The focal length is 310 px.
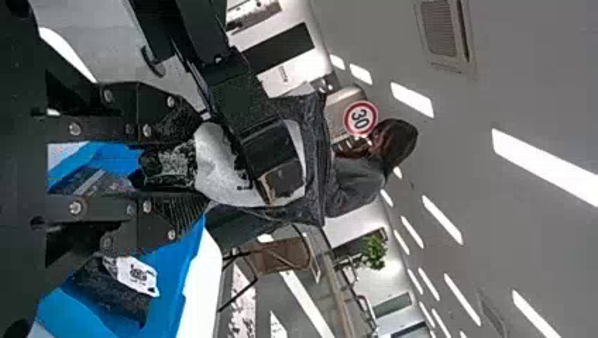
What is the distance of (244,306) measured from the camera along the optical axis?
7.882ft

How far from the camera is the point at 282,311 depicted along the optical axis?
10.236ft

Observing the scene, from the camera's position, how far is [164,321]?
401 mm
